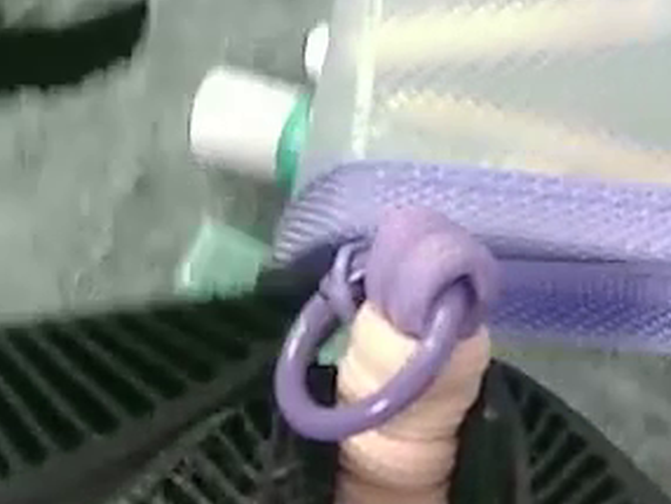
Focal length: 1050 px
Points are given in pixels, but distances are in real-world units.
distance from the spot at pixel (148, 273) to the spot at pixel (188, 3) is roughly 6.7 centimetres
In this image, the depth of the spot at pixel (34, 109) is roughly 26.3 centimetres.
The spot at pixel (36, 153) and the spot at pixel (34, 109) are 1.1 centimetres apart.
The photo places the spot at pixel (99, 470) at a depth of 11.1 centimetres.
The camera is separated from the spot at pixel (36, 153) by 26.0 centimetres.
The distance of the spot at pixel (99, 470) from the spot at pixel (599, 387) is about 13.5 centimetres.
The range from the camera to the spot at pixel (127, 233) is 25.1 centimetres.
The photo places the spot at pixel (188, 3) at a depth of 26.1 centimetres.
